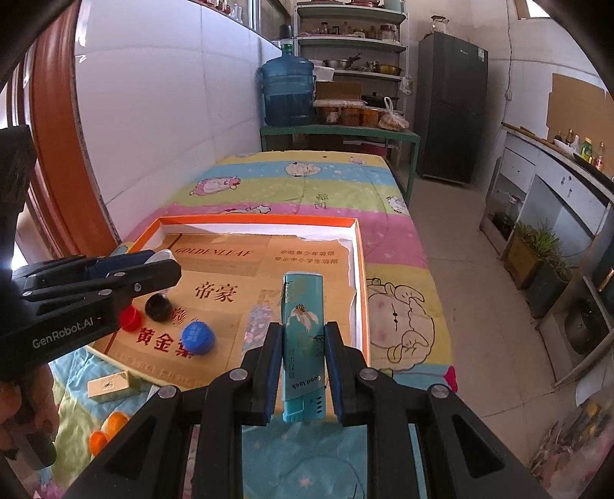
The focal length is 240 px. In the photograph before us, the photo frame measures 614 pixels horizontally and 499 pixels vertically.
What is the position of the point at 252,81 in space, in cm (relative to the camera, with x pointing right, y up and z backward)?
(-24.1, 86.6, -81.7)

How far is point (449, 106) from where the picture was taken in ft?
4.546

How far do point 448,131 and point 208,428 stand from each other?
7.738 ft

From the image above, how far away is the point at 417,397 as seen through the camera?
0.218 feet

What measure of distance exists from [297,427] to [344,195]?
375mm

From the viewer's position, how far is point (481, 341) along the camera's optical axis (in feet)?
2.337

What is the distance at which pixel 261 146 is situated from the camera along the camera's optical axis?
1.078m

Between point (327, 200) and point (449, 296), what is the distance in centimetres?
81.1

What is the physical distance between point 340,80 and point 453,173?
1400mm

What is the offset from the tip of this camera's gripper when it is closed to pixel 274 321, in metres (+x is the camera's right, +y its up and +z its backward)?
(-0.027, -0.008, -0.066)

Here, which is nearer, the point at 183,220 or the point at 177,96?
the point at 183,220

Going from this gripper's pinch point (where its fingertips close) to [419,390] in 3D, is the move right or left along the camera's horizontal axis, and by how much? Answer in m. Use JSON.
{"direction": "right", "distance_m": 0.040}

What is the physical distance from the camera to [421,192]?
1.669 metres

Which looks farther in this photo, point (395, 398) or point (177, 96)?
point (177, 96)

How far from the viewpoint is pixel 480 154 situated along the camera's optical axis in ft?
5.348

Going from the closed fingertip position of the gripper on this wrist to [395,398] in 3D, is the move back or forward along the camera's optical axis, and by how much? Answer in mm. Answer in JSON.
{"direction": "back", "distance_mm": 66}

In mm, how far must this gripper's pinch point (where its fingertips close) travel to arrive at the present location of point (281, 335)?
21

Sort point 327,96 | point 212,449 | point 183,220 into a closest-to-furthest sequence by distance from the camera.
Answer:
1. point 212,449
2. point 183,220
3. point 327,96

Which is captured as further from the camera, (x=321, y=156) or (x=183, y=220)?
(x=321, y=156)

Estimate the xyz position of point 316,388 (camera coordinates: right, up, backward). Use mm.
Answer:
(6, -59, -105)

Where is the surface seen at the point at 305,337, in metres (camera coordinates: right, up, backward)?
(0.000, -0.035, -0.115)

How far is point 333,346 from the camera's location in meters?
0.096

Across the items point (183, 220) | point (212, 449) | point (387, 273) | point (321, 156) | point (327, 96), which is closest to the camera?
point (212, 449)

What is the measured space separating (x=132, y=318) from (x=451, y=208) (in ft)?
6.245

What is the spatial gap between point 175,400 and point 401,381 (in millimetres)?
170

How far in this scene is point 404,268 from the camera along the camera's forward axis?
10.50 inches

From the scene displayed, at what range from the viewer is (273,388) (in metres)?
0.081
